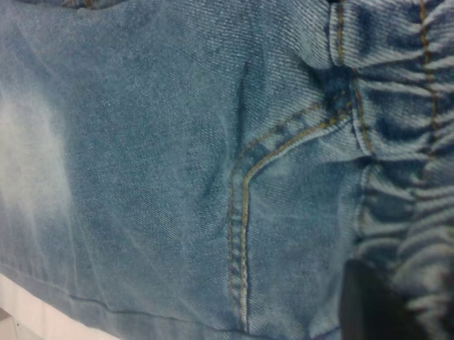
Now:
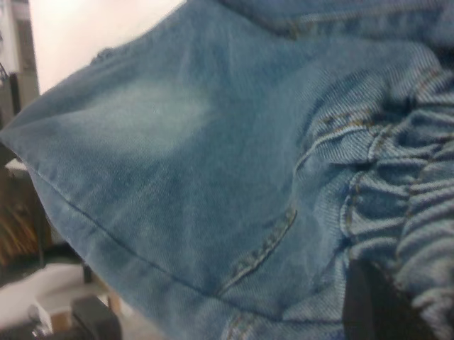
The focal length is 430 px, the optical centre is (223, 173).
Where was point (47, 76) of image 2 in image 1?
out of view
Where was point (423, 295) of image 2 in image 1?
on the gripper
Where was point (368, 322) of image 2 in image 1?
on the gripper
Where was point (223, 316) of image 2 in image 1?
out of view
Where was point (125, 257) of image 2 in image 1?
out of view
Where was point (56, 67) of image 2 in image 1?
out of view
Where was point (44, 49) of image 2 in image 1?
out of view
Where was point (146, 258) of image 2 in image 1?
out of view
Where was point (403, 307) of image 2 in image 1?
on the gripper
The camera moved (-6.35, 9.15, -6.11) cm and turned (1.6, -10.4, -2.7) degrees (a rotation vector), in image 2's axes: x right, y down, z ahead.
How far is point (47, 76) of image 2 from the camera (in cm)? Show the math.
In image 1: out of view, so can't triangulate
Estimated depth ≈ 82.5 cm
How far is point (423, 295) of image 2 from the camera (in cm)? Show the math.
In image 1: it moves with the camera, so can't triangulate
Estimated depth ≈ 11.7 cm
